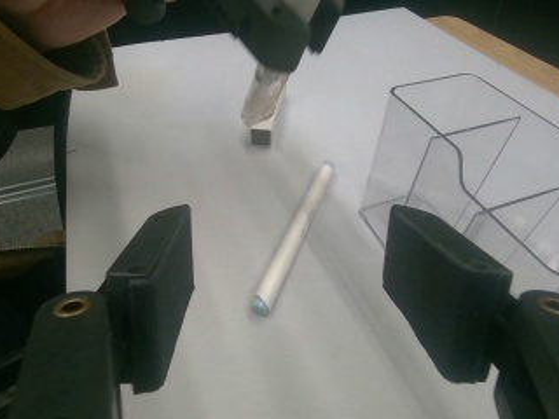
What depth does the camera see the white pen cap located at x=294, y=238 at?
261 millimetres
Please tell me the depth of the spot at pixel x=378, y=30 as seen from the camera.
543 millimetres
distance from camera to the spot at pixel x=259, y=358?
213 millimetres
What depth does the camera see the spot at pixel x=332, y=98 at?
411 millimetres
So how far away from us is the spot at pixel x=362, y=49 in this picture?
497 millimetres
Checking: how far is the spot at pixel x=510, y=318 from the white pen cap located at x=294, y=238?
196 millimetres
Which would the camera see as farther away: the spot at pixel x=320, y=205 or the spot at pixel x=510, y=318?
the spot at pixel x=320, y=205
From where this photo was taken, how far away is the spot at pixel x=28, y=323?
244 millimetres
